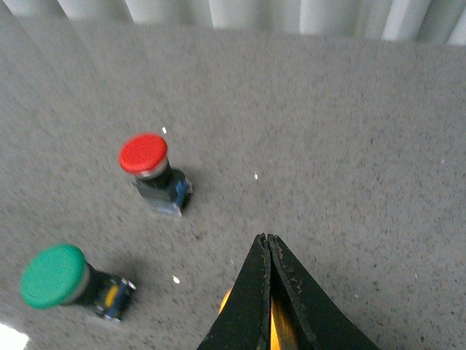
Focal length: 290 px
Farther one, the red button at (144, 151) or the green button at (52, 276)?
the red button
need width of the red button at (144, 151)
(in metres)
0.036 metres
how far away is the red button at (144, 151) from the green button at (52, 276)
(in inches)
4.1 inches
